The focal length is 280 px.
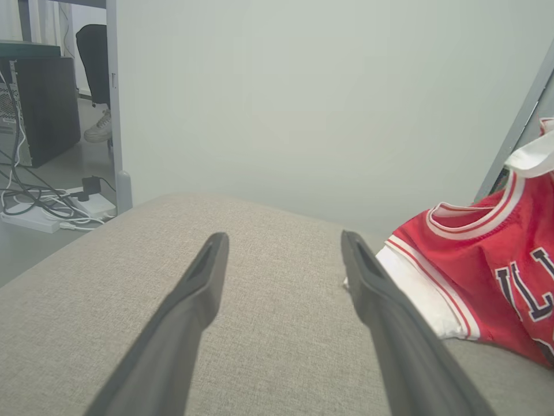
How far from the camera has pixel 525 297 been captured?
240 mm

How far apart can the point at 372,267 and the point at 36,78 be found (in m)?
1.71

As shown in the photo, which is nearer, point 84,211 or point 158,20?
point 158,20

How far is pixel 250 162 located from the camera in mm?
764

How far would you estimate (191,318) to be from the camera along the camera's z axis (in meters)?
0.07

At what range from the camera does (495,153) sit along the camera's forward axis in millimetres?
643

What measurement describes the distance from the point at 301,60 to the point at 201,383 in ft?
2.12

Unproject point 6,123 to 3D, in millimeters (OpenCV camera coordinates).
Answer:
(-1159, -363, 1234)

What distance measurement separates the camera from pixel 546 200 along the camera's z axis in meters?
0.23

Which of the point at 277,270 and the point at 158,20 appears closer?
the point at 277,270

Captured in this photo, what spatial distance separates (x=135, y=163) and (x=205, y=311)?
867 millimetres

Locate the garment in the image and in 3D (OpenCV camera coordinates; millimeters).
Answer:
[542,265], at (238, 51, 235)

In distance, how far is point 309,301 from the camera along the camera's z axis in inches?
11.58

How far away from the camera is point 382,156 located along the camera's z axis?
2.274 ft

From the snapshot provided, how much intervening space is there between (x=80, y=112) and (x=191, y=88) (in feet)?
5.12

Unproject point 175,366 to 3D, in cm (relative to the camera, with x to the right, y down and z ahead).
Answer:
(-2.2, 3.4, 6.0)

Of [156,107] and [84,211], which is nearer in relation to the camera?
[156,107]

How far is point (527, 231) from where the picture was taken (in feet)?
0.79
